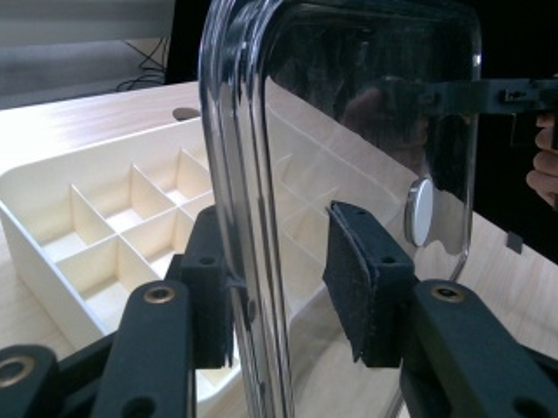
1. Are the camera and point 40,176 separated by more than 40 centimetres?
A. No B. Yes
A. No
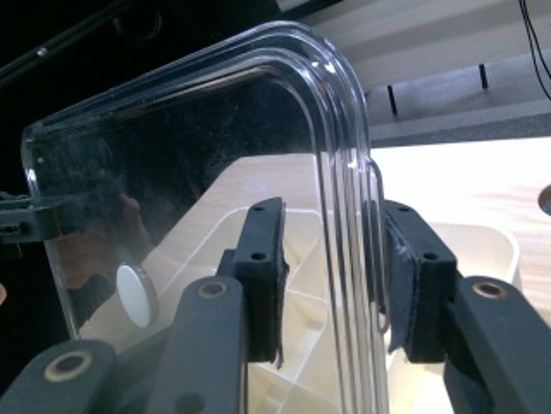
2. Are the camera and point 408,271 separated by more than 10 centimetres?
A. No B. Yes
A. No
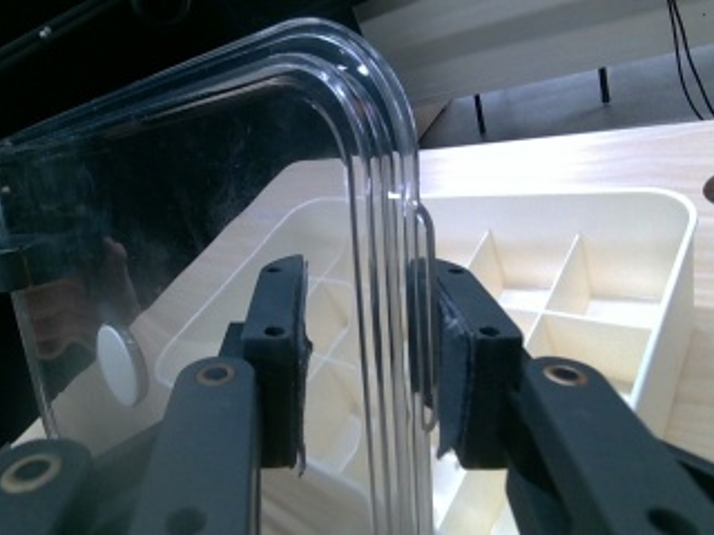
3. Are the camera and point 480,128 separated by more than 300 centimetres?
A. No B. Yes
A. No
